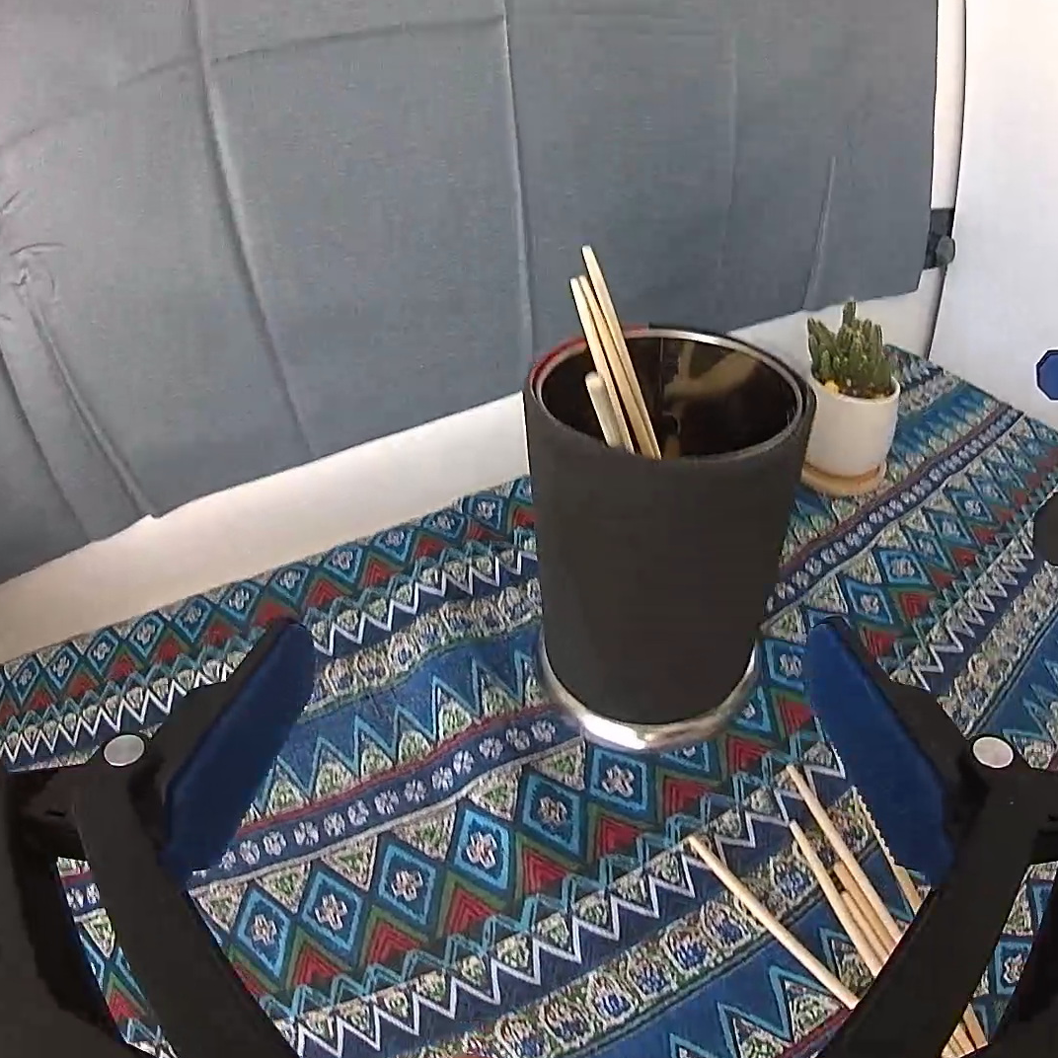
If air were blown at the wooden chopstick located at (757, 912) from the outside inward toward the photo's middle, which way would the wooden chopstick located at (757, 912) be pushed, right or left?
left
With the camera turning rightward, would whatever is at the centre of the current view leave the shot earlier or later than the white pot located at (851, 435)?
earlier
